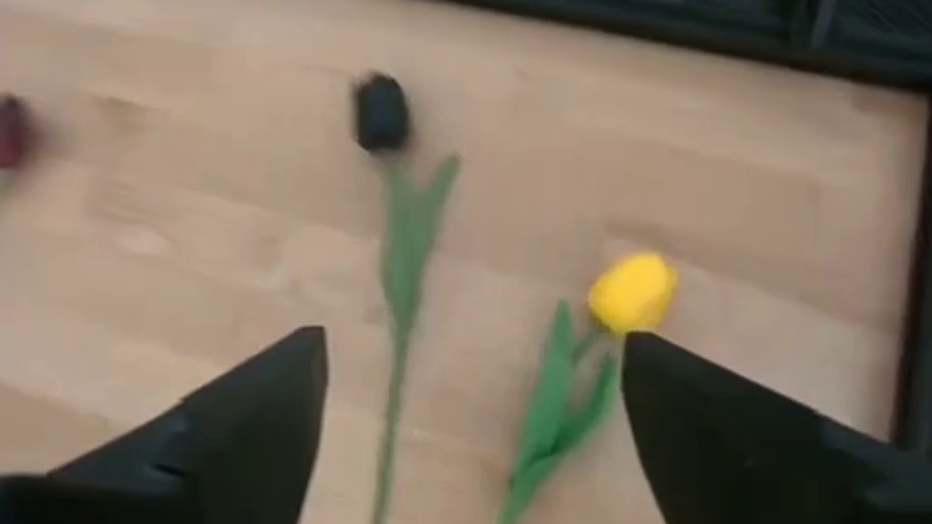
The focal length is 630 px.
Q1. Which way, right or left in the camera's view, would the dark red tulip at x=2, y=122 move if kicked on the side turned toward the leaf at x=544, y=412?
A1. left

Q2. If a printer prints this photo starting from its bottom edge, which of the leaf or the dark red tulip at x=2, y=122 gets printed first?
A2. the leaf

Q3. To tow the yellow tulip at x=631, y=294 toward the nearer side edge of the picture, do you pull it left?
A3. no

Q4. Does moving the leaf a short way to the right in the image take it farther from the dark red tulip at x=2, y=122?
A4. yes

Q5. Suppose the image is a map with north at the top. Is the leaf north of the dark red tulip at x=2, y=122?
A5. no

